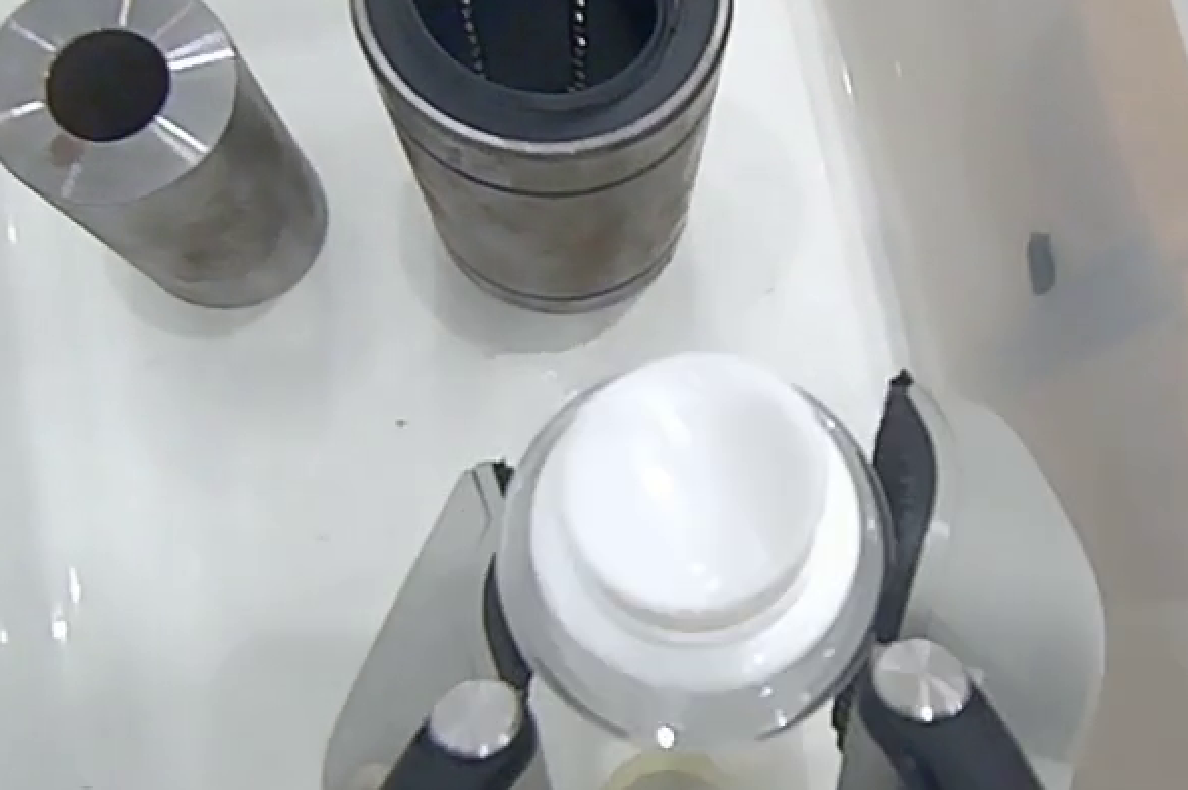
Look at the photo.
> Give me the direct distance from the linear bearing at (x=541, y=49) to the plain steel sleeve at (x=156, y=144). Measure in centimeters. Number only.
6.4
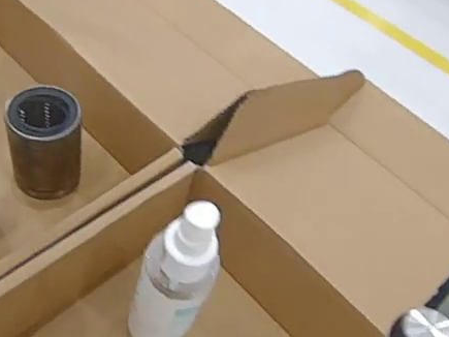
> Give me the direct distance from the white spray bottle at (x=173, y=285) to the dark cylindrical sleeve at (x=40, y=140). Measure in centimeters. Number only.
13.8
